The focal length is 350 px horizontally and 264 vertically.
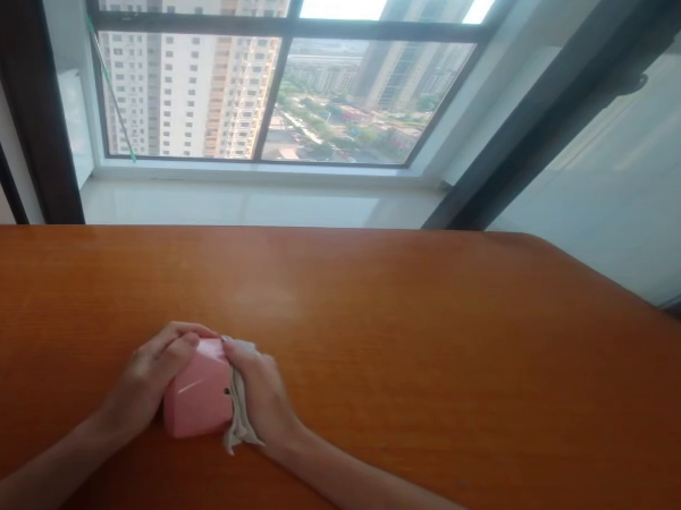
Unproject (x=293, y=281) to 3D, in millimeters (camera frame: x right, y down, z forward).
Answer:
(-69, 57, 584)

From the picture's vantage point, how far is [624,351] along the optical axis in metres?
0.687

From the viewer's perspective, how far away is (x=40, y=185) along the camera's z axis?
1.751 ft

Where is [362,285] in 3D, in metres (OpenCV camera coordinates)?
(0.028, 0.062, 0.632)

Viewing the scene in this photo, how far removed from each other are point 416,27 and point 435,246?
2.192 m

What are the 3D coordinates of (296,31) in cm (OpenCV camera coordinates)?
(-17.1, -151.5, 175.5)

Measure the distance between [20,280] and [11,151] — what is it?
0.306 meters

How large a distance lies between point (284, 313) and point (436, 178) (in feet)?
8.192

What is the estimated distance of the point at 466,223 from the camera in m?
1.079

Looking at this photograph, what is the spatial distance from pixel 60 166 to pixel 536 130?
36.74 inches

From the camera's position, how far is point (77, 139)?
1.489 metres

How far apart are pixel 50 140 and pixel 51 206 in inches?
7.61

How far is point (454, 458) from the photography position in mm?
445

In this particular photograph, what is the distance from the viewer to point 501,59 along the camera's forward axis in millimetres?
2133

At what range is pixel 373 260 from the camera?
69.6cm

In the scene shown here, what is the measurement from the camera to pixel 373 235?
2.541 ft

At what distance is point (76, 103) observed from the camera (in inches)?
53.78
